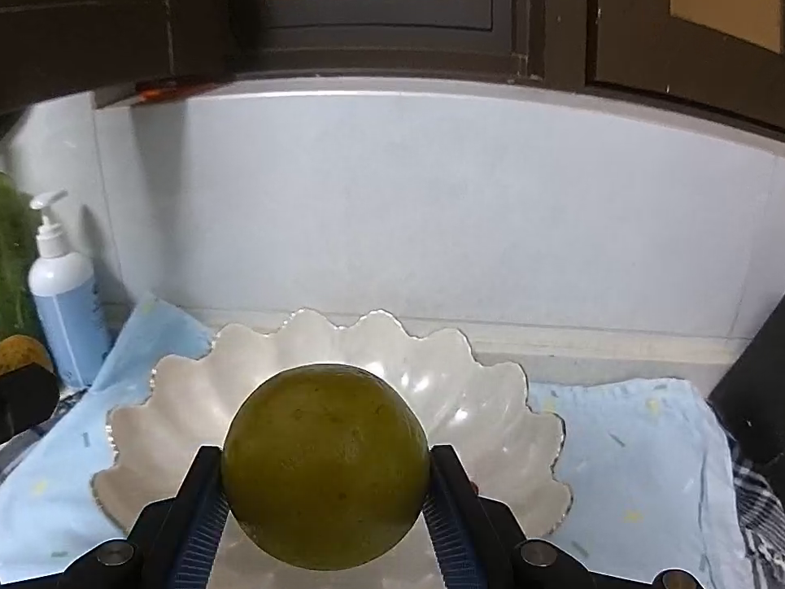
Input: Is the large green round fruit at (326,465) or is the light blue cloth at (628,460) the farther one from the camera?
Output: The light blue cloth, I'd say.
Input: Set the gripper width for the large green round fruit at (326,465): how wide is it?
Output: I'd say 0.045 m.
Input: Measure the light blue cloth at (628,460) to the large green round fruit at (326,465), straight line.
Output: I get 0.338 m.
